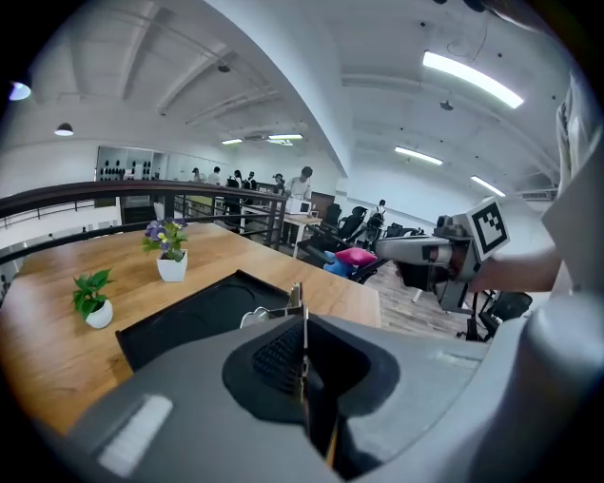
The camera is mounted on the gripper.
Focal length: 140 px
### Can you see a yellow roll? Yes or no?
No.

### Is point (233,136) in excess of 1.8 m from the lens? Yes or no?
Yes.

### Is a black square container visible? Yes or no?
Yes.

